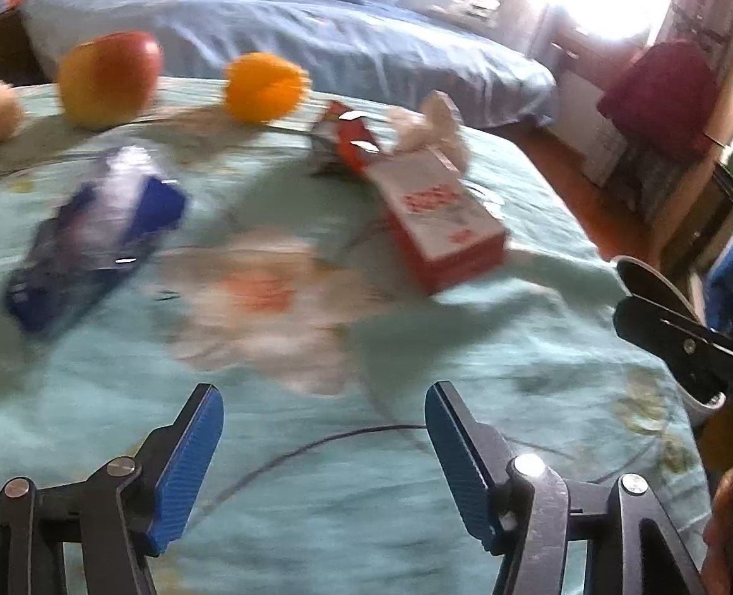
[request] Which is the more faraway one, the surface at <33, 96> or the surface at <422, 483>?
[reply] surface at <33, 96>
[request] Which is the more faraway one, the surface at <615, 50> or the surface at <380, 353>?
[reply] surface at <615, 50>
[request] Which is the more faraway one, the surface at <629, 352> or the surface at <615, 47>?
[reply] surface at <615, 47>
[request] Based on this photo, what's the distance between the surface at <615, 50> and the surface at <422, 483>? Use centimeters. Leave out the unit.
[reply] 265.9
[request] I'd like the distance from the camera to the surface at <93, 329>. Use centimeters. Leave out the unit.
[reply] 15.2
